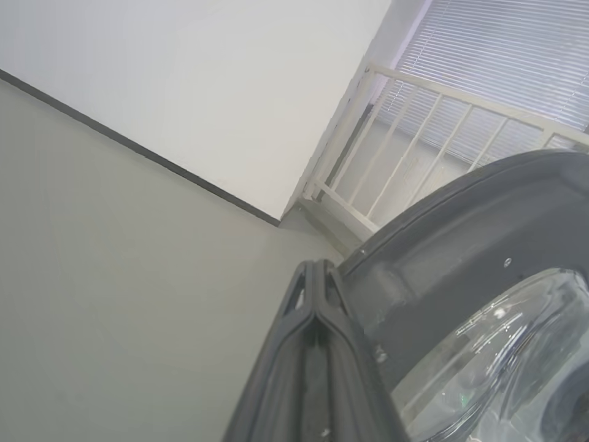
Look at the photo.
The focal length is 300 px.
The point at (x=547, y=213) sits 16.6 cm from the camera.
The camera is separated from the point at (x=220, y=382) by 69.2 cm.
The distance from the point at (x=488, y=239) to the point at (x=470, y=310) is 4.6 cm.
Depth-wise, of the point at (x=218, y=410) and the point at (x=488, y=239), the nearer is the point at (x=488, y=239).
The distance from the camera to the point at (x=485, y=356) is 18.5 cm.
